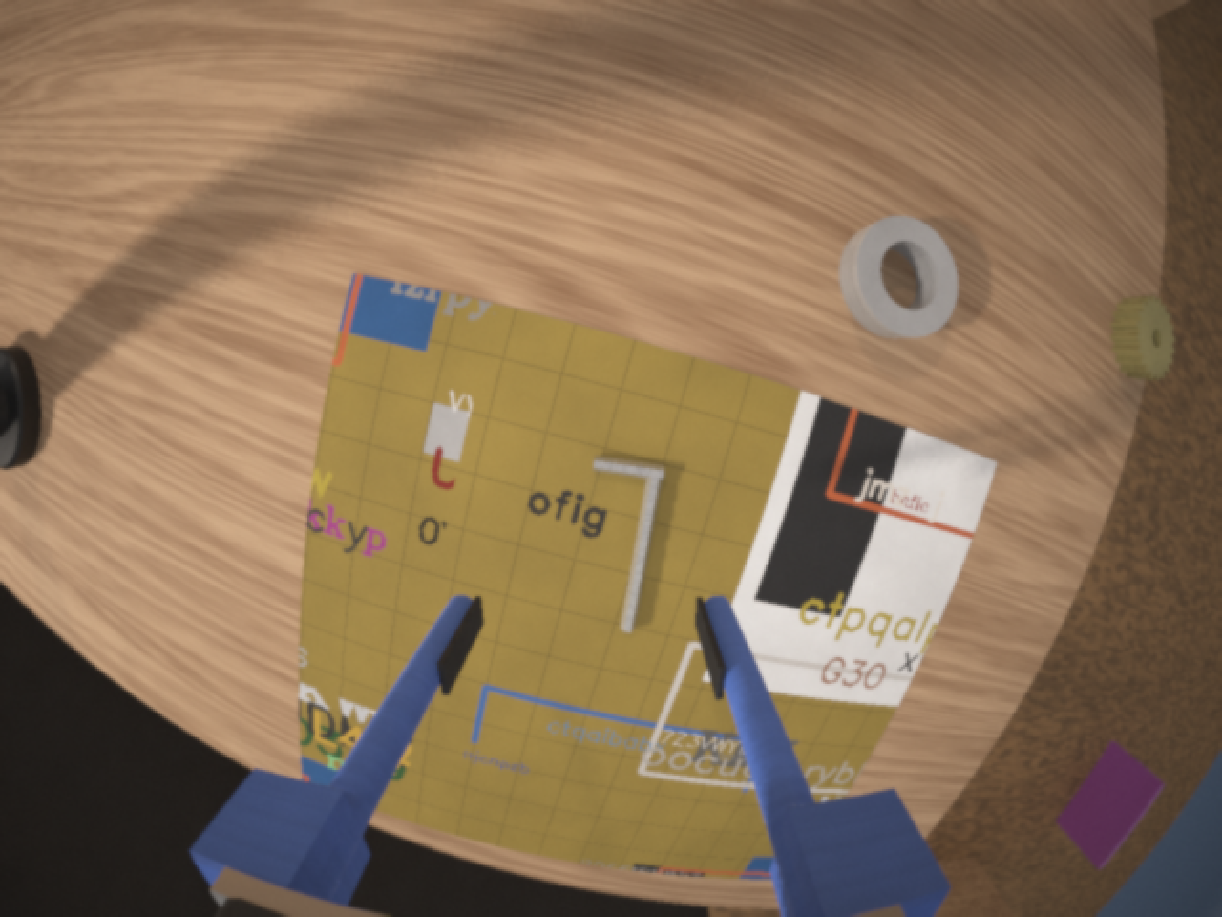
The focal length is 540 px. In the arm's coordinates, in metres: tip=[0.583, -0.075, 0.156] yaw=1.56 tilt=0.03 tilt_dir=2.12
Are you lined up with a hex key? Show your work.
Hex key: at (644, 526)
Going straight down, the gripper lands at: (592, 536)
Offset right in the image ≈ 0.023 m
Offset up in the image ≈ 0.006 m
Image right, in the arm's axes = (cos(yaw), sin(yaw)) = (cos(1.56), sin(1.56)) = (0.011, 1.000)
Image up, in the arm's axes = (-sin(yaw), cos(yaw)) = (-1.000, 0.011)
Move = offset right · image right + offset up · image up = 0.023 · (0.011, 1.000) + 0.006 · (-1.000, 0.011) = (-0.006, 0.023) m
New position = tip + move = (0.583, -0.075) + (-0.006, 0.023) = (0.577, -0.052) m
Distance to move = √((-0.006)² + 0.023²) = 0.024 m
Lined up (within 0.02 m)? 0.024 ≥ 0.02, so no
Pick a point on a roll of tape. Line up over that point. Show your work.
Roll of tape: at (927, 272)
Going straight down, the gripper lands at: (592, 536)
Offset right in the image ≈ 0.159 m
Offset up in the image ≈ 0.125 m
Image right, in the arm's axes = (cos(yaw), sin(yaw)) = (cos(1.56), sin(1.56)) = (0.011, 1.000)
Image up, in the arm's axes = (-sin(yaw), cos(yaw)) = (-1.000, 0.011)
Move = offset right · image right + offset up · image up = 0.159 · (0.011, 1.000) + 0.125 · (-1.000, 0.011) = (-0.123, 0.160) m
New position = tip + move = (0.583, -0.075) + (-0.123, 0.160) = (0.460, 0.085) m
Distance to move = √((-0.123)² + 0.160²) = 0.202 m
Lined up to begin with (within 0.02 m)? 0.202 ≥ 0.02, so no
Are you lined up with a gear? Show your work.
Gear: at (1142, 337)
Going straight down, the gripper lands at: (592, 536)
Offset right in the image ≈ 0.329 m
Offset up in the image ≈ 0.111 m
Image right, in the arm's axes = (cos(yaw), sin(yaw)) = (cos(1.56), sin(1.56)) = (0.011, 1.000)
Image up, in the arm's axes = (-sin(yaw), cos(yaw)) = (-1.000, 0.011)
Move = offset right · image right + offset up · image up = 0.329 · (0.011, 1.000) + 0.111 · (-1.000, 0.011) = (-0.107, 0.330) m
New position = tip + move = (0.583, -0.075) + (-0.107, 0.330) = (0.476, 0.255) m
Distance to move = √((-0.107)² + 0.330²) = 0.347 m
Lined up (within 0.02 m)? 0.347 ≥ 0.02, so no
